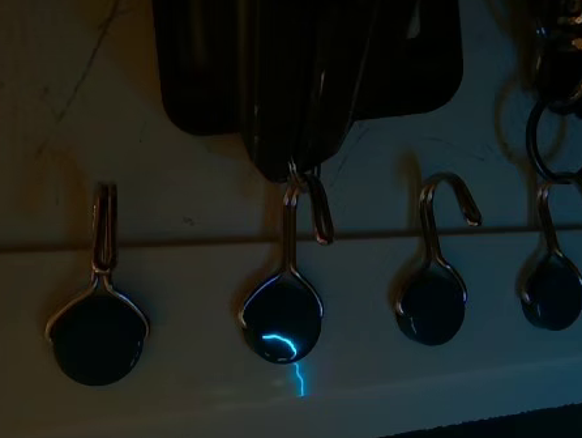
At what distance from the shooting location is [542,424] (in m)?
0.167

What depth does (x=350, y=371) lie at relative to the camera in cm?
13.7

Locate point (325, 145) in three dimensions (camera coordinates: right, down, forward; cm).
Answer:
(0.6, -1.3, 9.3)

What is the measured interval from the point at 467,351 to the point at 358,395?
3.6 cm

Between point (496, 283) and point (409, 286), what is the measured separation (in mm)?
31

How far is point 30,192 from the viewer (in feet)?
0.354

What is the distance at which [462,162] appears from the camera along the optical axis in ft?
0.491

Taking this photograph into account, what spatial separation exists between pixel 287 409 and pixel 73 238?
0.223ft

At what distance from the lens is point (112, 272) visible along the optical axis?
0.372ft

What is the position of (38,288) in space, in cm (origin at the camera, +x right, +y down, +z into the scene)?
(-5.5, 1.5, 10.8)

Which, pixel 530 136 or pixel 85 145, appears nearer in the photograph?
pixel 85 145

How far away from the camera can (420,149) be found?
0.144m

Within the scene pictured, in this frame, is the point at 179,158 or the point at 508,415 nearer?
the point at 179,158

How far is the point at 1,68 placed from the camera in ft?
0.346

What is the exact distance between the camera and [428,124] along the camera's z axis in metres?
0.145

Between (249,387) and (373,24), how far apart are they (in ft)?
0.294

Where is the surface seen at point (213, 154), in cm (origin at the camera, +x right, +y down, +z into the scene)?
(-1.9, -1.5, 12.3)

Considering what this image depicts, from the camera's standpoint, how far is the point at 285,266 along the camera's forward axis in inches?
5.05

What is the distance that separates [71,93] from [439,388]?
124 millimetres

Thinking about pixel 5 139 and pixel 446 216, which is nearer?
pixel 5 139

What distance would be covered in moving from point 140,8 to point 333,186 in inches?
2.48
